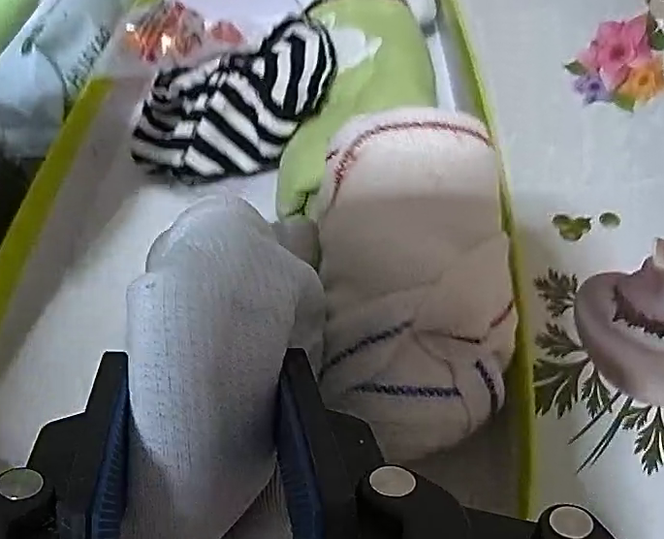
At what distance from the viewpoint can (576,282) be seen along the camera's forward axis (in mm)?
185

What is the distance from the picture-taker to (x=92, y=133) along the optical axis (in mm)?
224

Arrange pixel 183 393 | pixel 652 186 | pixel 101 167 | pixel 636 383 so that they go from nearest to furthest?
pixel 183 393 < pixel 636 383 < pixel 652 186 < pixel 101 167

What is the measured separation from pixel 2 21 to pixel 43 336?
0.095 meters

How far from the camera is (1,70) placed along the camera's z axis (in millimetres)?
207

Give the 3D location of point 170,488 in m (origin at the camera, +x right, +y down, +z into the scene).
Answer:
(-0.027, 0.039, 0.098)

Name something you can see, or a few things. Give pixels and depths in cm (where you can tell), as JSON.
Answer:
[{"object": "pale grey-white knit sock", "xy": [216, 303], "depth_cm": 10.6}, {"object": "shallow lime-edged cardboard tray", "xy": [478, 61]}]

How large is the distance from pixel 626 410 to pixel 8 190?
21.7 cm

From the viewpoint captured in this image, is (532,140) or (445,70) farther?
(445,70)

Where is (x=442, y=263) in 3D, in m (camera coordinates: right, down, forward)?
(0.023, -0.001, 0.124)

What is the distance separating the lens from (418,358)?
120 mm

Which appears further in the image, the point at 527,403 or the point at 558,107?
the point at 558,107

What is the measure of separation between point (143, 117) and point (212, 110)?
0.032 metres

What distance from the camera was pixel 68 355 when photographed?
0.156 meters

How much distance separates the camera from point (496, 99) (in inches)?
9.65

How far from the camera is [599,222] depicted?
196 millimetres

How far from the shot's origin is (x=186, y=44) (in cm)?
24.2
